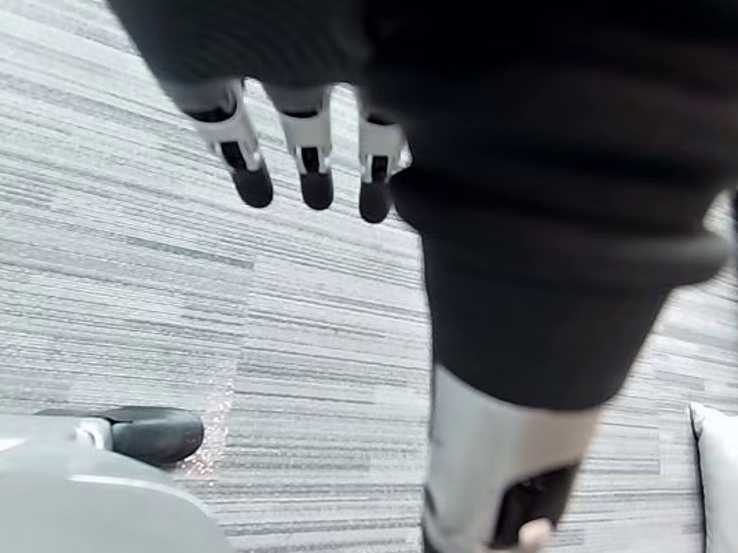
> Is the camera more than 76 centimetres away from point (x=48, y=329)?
No
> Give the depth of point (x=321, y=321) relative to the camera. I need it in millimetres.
642 millimetres
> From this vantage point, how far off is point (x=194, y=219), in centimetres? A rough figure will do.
61 centimetres
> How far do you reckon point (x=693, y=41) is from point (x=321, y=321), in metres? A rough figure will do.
0.62 metres
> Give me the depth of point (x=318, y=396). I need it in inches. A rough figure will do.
24 inches
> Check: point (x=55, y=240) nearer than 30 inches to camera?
Yes
